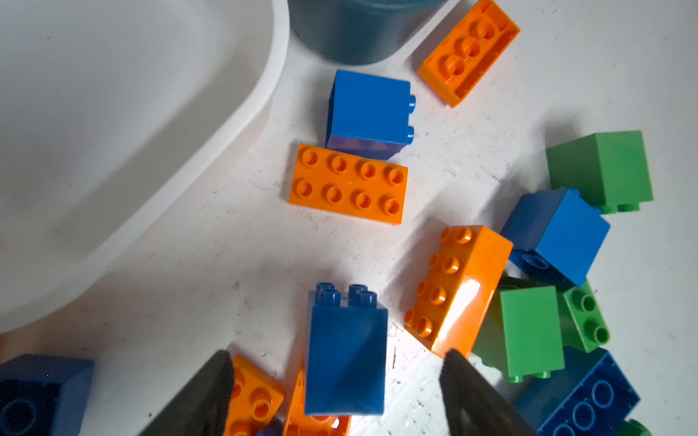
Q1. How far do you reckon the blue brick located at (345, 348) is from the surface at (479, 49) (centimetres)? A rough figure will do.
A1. Approximately 18 cm

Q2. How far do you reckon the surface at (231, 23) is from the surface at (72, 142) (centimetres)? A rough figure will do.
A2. Approximately 10 cm

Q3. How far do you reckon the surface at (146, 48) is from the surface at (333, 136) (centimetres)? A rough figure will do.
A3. Approximately 11 cm

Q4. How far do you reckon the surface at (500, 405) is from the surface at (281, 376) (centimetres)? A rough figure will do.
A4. Approximately 12 cm

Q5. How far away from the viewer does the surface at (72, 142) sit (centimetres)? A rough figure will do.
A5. Approximately 14 cm

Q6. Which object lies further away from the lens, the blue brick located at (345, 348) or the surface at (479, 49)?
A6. The surface at (479, 49)

